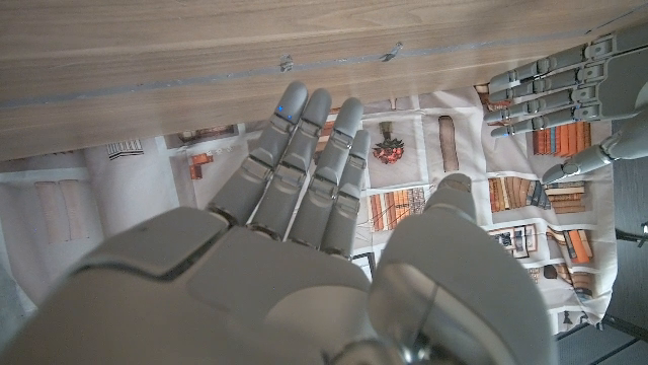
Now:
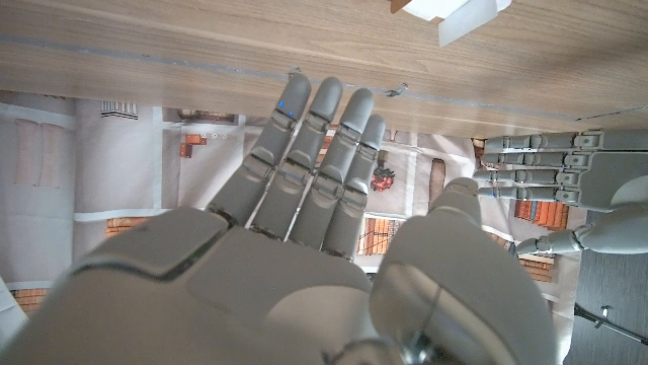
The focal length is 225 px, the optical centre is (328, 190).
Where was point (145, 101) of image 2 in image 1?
[146, 134]
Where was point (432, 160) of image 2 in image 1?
[439, 119]
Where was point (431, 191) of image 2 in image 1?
[444, 149]
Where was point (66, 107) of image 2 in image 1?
[76, 160]
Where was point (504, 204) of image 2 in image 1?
[521, 144]
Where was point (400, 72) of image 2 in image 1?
[393, 31]
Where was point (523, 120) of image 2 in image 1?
[527, 49]
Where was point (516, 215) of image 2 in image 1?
[536, 152]
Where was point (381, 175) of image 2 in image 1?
[390, 147]
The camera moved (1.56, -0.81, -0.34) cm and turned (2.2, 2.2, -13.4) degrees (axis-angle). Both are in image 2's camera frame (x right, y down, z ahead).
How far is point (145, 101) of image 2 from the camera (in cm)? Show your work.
Match in image 1: (146, 134)
Lens distortion: small, but non-square pixels can throw off triangulation
Estimated depth: about 49.0 cm
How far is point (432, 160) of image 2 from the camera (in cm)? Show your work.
Match in image 1: (439, 119)
Lens distortion: small
With the camera's turn undone = (439, 119) rotated by (-2.2, -2.2, 13.4) degrees = (440, 155)
Shift in x = 440 - 432 = 8 px, too small to triangulate
Estimated depth: about 71.3 cm
